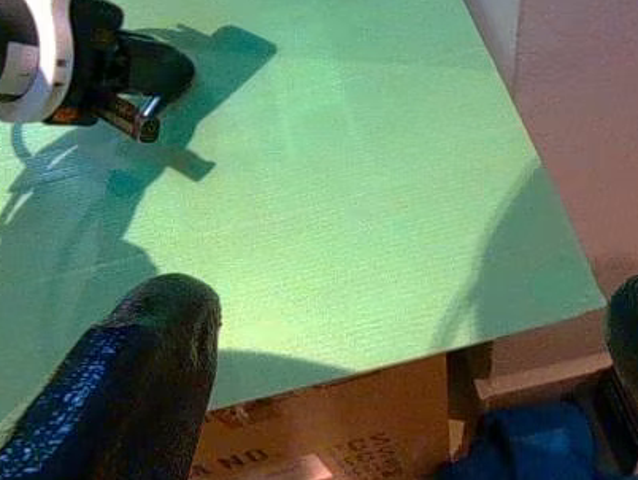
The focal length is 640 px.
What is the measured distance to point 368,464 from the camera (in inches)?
24.40

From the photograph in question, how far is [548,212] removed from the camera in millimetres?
291

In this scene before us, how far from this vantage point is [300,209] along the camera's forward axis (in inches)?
12.56

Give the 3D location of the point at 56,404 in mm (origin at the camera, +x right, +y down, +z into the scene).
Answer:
(-26, 16, 65)

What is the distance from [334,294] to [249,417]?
0.159 metres

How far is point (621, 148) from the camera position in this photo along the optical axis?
1.316ft

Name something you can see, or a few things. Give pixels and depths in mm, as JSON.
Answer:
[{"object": "key", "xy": [137, 126], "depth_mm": 306}]

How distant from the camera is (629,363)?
9.2cm

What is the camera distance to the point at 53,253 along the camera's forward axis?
1.087ft

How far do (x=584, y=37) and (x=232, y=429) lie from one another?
12.63 inches

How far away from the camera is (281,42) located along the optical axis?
1.259 feet

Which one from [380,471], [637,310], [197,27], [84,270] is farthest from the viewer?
[380,471]

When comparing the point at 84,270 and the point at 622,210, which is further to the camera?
the point at 622,210

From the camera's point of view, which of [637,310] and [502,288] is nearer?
[637,310]

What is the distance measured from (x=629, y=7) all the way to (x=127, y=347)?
32.0 cm

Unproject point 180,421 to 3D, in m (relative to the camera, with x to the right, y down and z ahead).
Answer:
(-0.017, 0.023, 0.082)

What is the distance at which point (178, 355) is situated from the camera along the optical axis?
0.268 feet

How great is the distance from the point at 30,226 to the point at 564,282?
266mm
